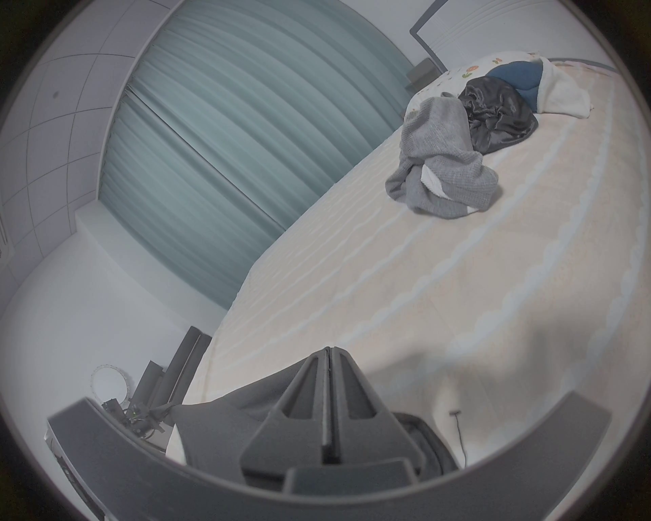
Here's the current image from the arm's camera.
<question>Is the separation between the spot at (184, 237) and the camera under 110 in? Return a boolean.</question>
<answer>True</answer>
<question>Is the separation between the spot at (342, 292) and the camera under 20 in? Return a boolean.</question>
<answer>True</answer>
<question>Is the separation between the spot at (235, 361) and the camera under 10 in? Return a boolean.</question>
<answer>False</answer>
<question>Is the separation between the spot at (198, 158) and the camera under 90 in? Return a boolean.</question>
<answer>True</answer>
